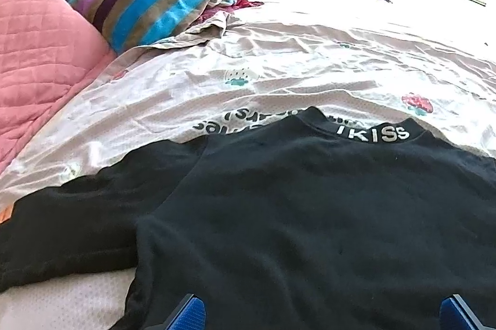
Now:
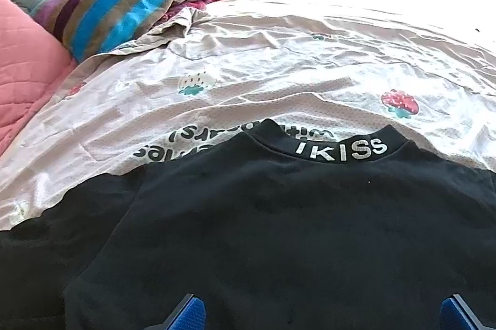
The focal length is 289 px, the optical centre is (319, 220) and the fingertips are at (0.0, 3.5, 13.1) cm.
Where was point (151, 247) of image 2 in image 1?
[218, 195]
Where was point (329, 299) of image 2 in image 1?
[370, 238]
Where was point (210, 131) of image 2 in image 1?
[260, 114]
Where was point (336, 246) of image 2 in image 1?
[373, 202]
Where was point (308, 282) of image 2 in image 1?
[352, 226]
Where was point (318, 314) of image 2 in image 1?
[362, 249]
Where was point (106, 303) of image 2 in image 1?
[177, 236]
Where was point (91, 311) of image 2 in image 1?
[163, 241]
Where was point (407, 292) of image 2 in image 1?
[430, 239]
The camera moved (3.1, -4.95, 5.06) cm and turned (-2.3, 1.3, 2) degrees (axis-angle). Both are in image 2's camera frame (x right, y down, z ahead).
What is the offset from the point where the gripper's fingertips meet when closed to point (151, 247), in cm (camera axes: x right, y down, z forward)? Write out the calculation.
Same point in image 1: (218, 195)
Lens distortion: too large to triangulate
Depth by eye ≈ 18.9 cm
Right of the camera ≈ -12.6 cm
Down from the camera ≈ 2.0 cm
From the fingertips = (right, down, depth) − fingertips = (-12.6, 2.0, 18.9) − (0.0, 3.5, 13.1) = (-12.6, -1.5, 5.8) cm
Between the fingers? no
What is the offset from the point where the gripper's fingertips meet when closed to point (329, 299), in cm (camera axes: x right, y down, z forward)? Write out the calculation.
Same point in image 1: (370, 238)
Lens distortion: small
Without the rotation = (370, 238) rotated by (2.3, -1.3, -2) degrees = (364, 225)
Parallax in y = 225 − 299 = -74 px
Pixels from centre = 225 − 220 = 5 px
Depth = (focal length × move down − pixels from centre × move ahead) / parallax = (289 × (-4.95) − 5 × 5.06) / (-74) = (-1430.55 − 25.3) / (-74) = -1455.85 / (-74) = 19.7 cm
Right of the camera = (x − centre x) × depth / focal length = (329 − 319) × 19.7 / 289 = 0.7 cm
Down from the camera = (y − centre y) × depth / focal length = (299 − 220) × 19.7 / 289 = 5.4 cm
From the fingertips = (right, down, depth) − fingertips = (0.7, 5.4, 19.7) − (0.0, 3.5, 13.1) = (0.7, 1.9, 6.6) cm
Between the fingers? no
